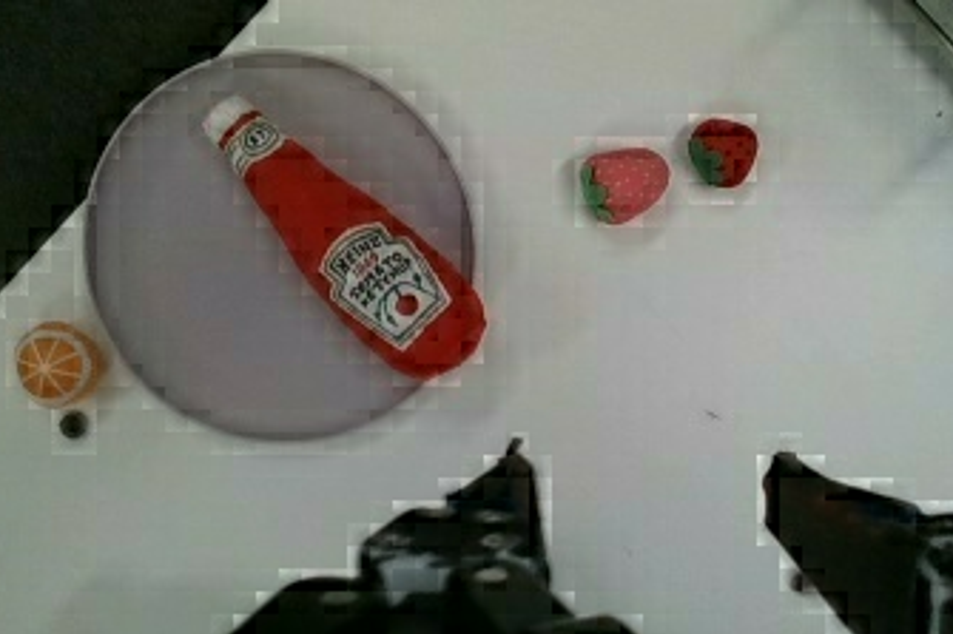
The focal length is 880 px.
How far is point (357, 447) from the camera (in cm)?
56.0
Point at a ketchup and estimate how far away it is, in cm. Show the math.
Position in the image: (394, 291)
Opposite edges: (303, 271), (373, 200)
Size in the image = √((373 - 303)² + (271 - 200)²) = 100 px
Real size ≈ 5.6 cm
Distance from the camera = focal length · real size / size in the image = 880 · 5.6 / 100 = 49.3 cm
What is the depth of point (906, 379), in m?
0.579
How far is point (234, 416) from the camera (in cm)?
53.3
